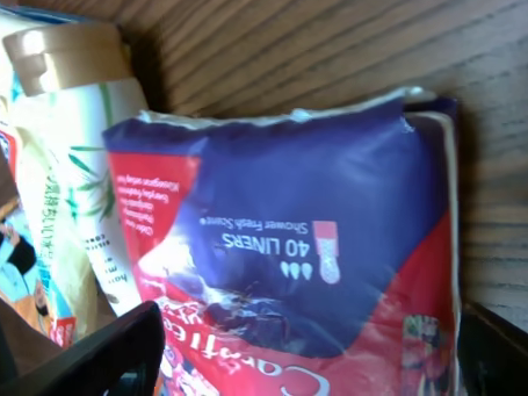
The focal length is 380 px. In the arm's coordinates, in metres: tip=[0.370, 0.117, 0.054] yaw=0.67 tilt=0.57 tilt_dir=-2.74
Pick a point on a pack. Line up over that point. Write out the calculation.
Pack: pixel (288, 245)
Spot straight below the gripper: (318, 312)
Gap right in the picture ≈ -0.010 m
Gap up in the picture ≈ 0.017 m
Picture right, in the arm's axes = (cos(yaw), sin(yaw)) = (cos(0.67), sin(0.67)) = (0.784, 0.621)
Picture up, in the arm's axes = (-sin(yaw), cos(yaw)) = (-0.621, 0.784)
Move = gap right · picture right + gap up · picture up = -0.010 · (0.784, 0.621) + 0.017 · (-0.621, 0.784) = (-0.018, 0.007) m
New position = tip + move = (0.370, 0.117) + (-0.018, 0.007) = (0.352, 0.124) m
Distance to move = √((-0.018)² + 0.007²) = 0.019 m
Lined up before moving (within 0.02 m)? 0.019 < 0.02, so yes
